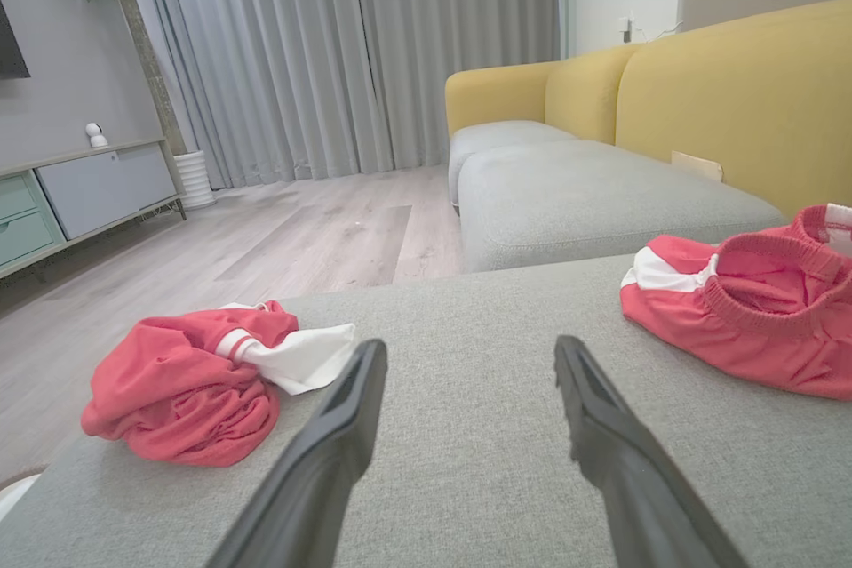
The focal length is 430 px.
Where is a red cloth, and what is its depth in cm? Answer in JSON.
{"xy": [181, 402], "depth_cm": 27.2}
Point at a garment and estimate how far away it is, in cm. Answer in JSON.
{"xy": [790, 306], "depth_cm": 26.9}
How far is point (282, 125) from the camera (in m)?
3.603
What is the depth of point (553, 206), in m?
0.807
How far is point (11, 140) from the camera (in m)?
1.972
